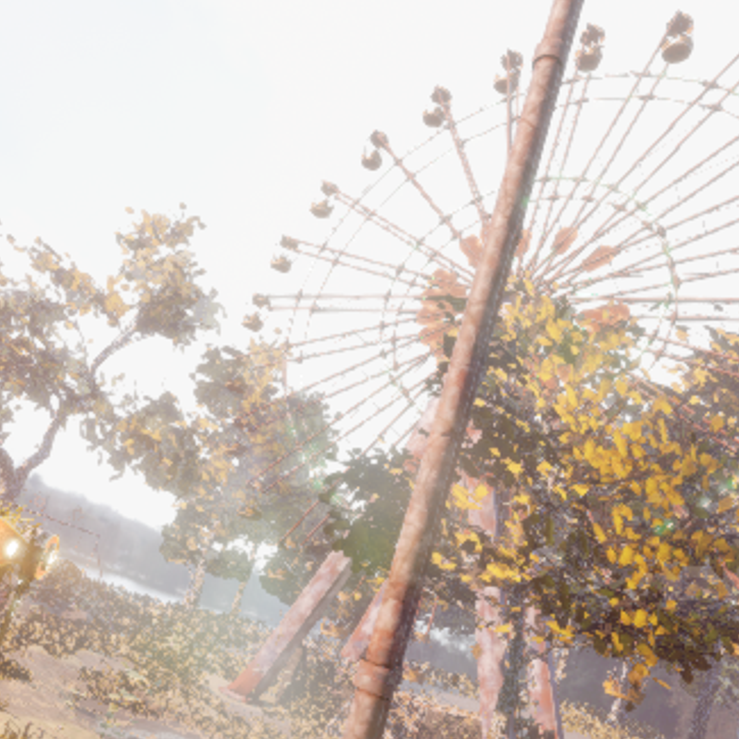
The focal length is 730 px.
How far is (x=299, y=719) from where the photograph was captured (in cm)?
3549

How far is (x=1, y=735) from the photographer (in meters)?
15.2

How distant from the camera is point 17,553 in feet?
26.9

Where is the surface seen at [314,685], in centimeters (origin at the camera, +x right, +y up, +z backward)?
(-328, -1799, -4027)

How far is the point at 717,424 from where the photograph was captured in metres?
23.8

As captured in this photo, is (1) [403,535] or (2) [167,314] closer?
(1) [403,535]

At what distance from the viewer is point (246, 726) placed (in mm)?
30834

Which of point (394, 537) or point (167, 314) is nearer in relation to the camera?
point (394, 537)

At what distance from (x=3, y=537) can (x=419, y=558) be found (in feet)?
20.6

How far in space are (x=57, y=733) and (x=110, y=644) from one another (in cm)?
2013

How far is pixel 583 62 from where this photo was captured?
54.4 m

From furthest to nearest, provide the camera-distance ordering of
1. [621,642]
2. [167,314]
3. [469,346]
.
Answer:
[167,314] > [621,642] > [469,346]

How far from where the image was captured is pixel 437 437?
13.5 feet

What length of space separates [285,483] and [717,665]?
41.0 m

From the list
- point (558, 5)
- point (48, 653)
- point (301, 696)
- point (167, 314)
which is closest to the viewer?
point (558, 5)

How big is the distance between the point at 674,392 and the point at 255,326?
3766 cm

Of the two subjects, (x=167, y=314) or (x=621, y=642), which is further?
(x=167, y=314)

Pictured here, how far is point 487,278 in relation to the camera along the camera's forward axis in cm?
445

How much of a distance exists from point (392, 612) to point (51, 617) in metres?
44.9

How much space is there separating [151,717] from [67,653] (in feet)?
18.1

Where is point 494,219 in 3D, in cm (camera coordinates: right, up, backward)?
(70, 88, -463)

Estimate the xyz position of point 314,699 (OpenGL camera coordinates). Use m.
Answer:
(-3.23, -18.48, -39.62)

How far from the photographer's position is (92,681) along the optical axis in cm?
2822
